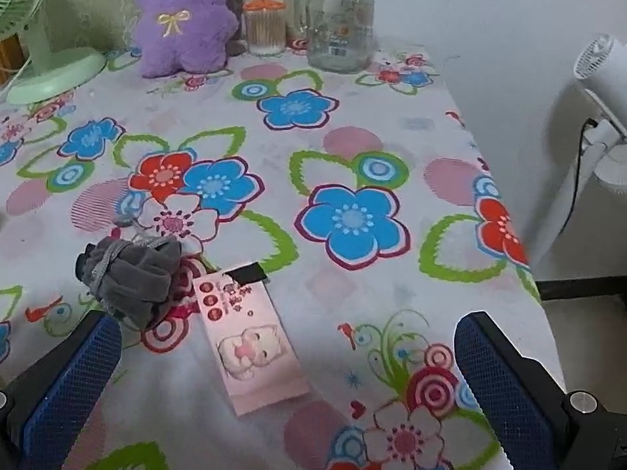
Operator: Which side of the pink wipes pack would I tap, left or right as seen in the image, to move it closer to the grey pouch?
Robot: right
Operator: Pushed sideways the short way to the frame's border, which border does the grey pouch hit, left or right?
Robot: left
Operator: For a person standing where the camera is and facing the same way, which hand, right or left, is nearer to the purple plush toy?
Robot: left
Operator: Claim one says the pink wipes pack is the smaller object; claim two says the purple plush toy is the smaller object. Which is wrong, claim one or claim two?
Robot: claim two
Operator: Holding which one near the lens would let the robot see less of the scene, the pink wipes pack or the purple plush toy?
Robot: the purple plush toy
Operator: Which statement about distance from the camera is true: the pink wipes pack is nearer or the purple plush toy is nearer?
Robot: the pink wipes pack is nearer
